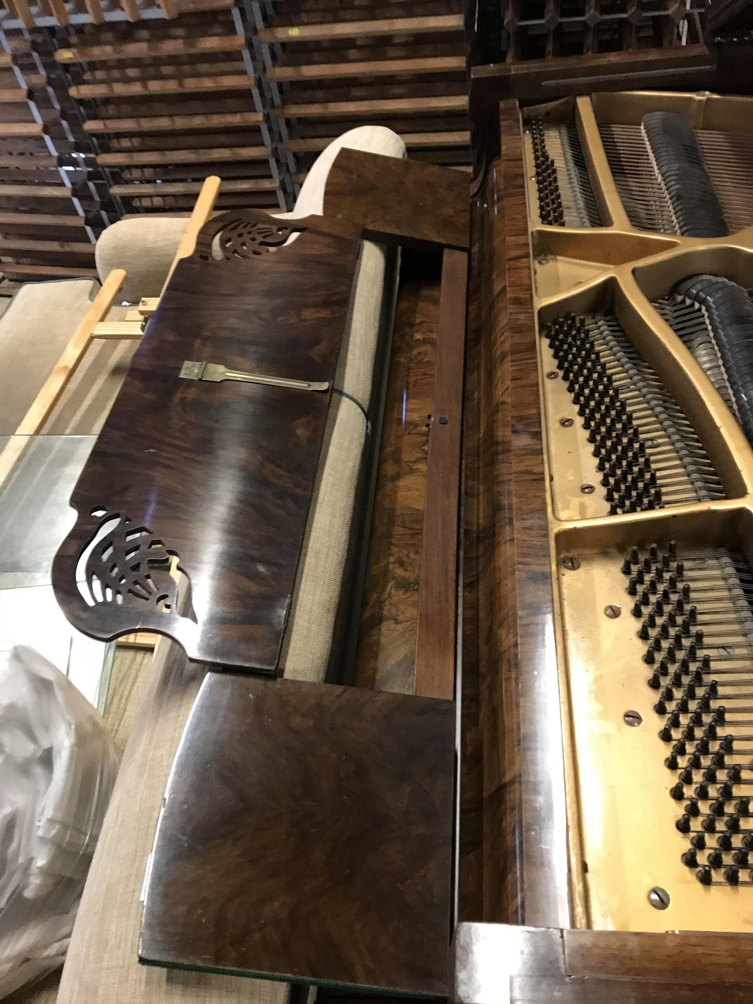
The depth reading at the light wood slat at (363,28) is 2.67m.
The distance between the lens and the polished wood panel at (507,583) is 1.14m.
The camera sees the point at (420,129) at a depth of 2.99m.
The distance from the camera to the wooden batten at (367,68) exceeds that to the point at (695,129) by 0.83m.
